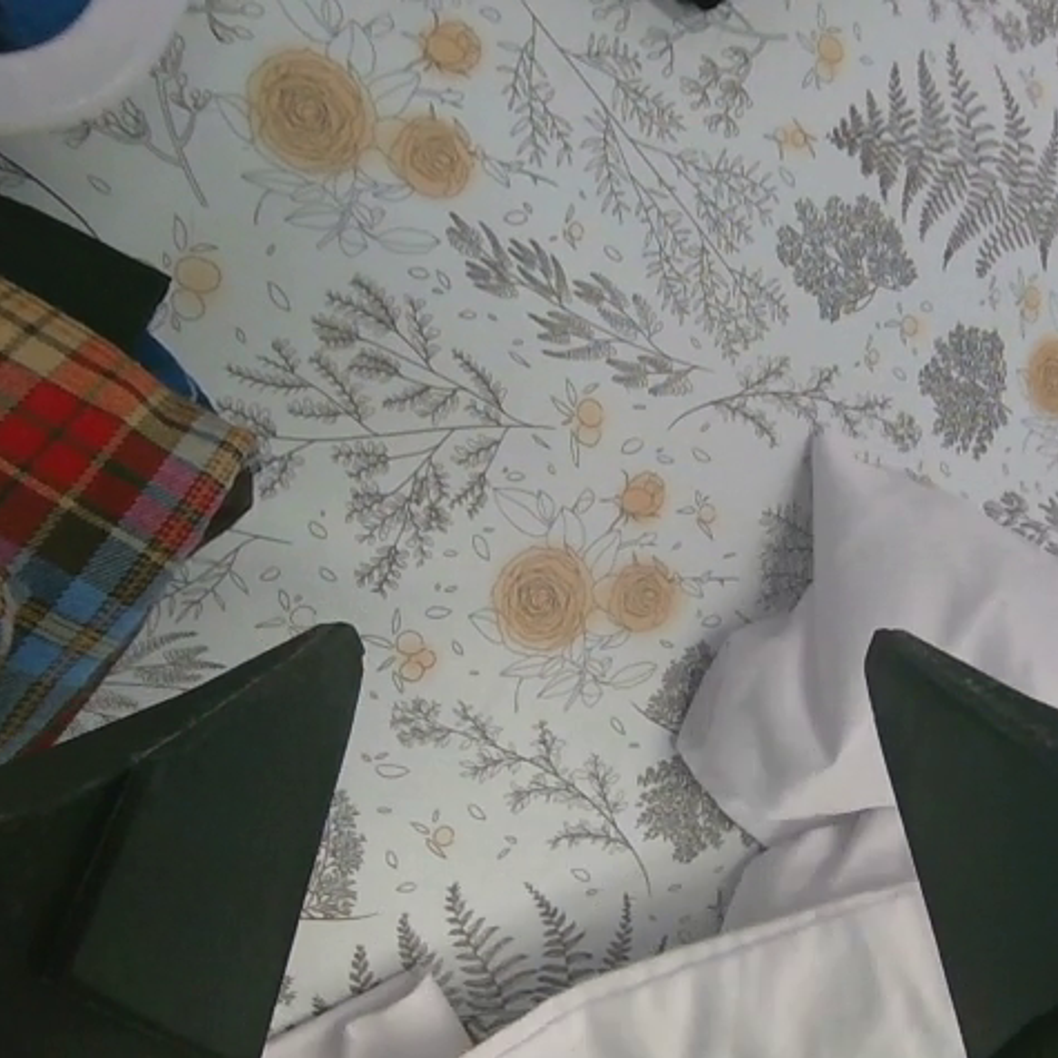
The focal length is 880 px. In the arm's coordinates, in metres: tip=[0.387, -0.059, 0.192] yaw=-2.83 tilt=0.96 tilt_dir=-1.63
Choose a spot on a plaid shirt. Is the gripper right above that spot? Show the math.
Plaid shirt: pixel (74, 477)
Where the gripper would land: (389, 590)
Error right in the picture ≈ -0.086 m
Error up in the picture ≈ 0.031 m
Picture right, in the arm's axes = (cos(yaw), sin(yaw)) = (cos(-2.83), sin(-2.83)) = (-0.952, -0.307)
Picture up, in the arm's axes = (-sin(yaw), cos(yaw)) = (0.307, -0.952)
Move = error right · picture right + error up · picture up = -0.086 · (-0.952, -0.307) + 0.031 · (0.307, -0.952) = (0.091, -0.003) m
Target = tip + move = (0.387, -0.059) + (0.091, -0.003) = (0.478, -0.062) m
Length of the move = √(0.091² + (-0.003)²) = 0.091 m
Lined up (within 0.02 m)? 0.091 ≥ 0.02, so no
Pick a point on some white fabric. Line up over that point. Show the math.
White fabric: pixel (778, 736)
Where the gripper would land: (389, 590)
Error right in the picture ≈ 0.139 m
Error up in the picture ≈ -0.056 m
Picture right, in the arm's axes = (cos(yaw), sin(yaw)) = (cos(-2.83), sin(-2.83)) = (-0.952, -0.307)
Picture up, in the arm's axes = (-sin(yaw), cos(yaw)) = (0.307, -0.952)
Move = error right · picture right + error up · picture up = 0.139 · (-0.952, -0.307) + (-0.056) · (0.307, -0.952) = (-0.150, 0.011) m
Target = tip + move = (0.387, -0.059) + (-0.150, 0.011) = (0.237, -0.048) m
Length of the move = √((-0.150)² + 0.011²) = 0.150 m
Lined up to begin with (within 0.02 m)? 0.150 ≥ 0.02, so no
